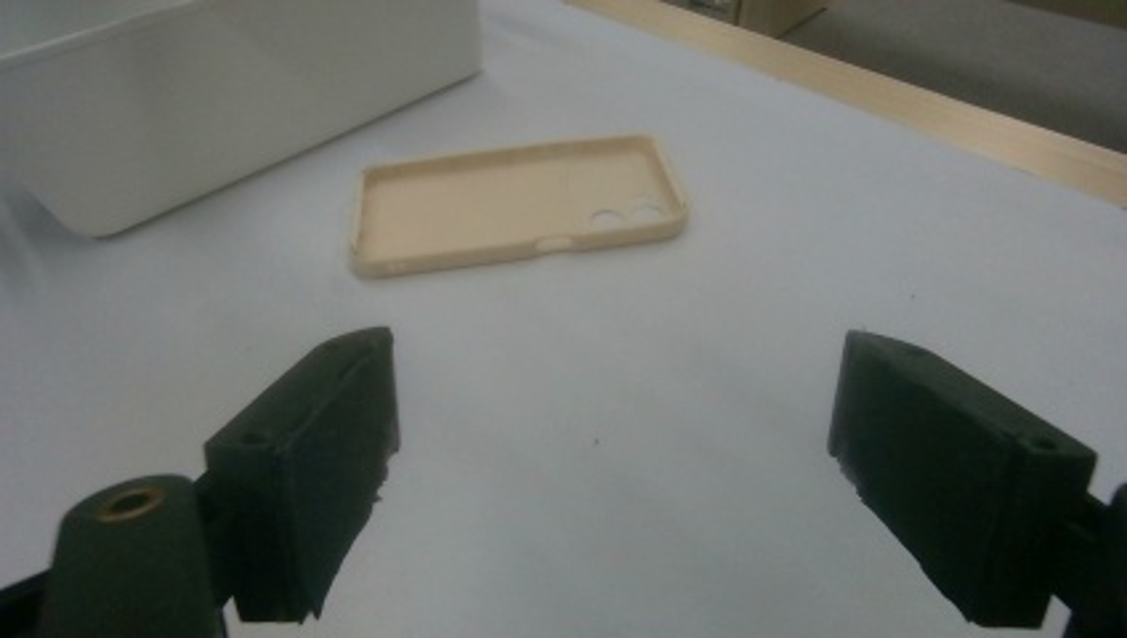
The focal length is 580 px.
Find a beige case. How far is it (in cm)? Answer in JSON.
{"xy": [506, 206], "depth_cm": 30.3}
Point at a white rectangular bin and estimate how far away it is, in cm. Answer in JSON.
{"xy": [166, 94], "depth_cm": 27.6}
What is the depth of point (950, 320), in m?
0.240
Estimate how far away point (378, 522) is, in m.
0.199
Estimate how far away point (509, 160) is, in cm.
32.6
